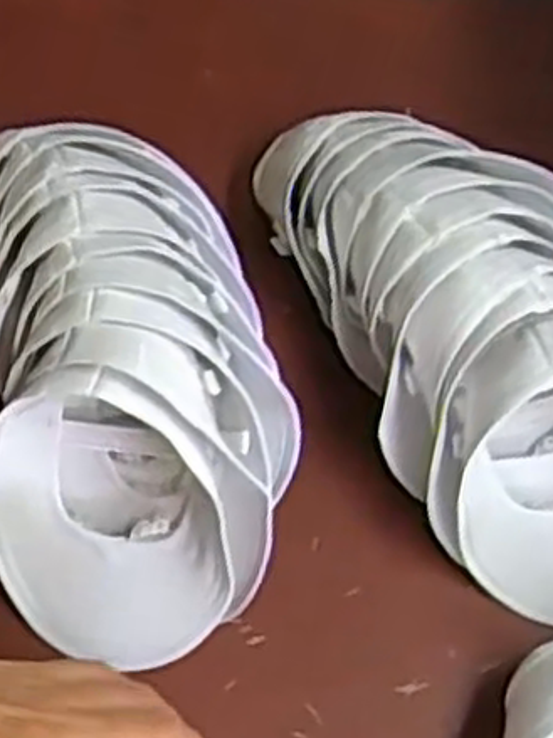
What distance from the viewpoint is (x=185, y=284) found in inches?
22.25

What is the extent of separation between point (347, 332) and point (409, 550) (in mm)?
126

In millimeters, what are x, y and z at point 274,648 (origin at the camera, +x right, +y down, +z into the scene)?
(-1, 146, 592)

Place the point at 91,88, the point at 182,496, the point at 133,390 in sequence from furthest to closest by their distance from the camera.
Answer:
the point at 91,88
the point at 182,496
the point at 133,390

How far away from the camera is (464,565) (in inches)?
23.78

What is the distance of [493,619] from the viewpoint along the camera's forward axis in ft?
1.98

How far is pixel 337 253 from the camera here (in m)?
0.63

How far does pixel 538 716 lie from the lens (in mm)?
531

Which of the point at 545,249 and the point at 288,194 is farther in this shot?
the point at 288,194

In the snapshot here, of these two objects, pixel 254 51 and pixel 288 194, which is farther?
pixel 254 51

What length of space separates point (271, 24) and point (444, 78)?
12.0 centimetres

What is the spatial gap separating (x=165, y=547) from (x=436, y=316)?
0.18 m

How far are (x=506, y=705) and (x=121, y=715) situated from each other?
20.2cm

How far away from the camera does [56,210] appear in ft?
1.91

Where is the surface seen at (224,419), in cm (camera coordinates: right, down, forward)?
(-2.5, 2.5, 56.2)

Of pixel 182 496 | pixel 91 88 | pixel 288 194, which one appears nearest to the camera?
pixel 182 496

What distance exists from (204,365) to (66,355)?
0.07 m

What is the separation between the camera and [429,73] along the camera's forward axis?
0.78 meters

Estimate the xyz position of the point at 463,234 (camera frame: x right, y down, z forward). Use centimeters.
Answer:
(9.2, -6.6, 58.4)

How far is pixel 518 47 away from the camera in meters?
0.78

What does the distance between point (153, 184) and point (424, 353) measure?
0.17 metres

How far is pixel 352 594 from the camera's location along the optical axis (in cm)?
60.7
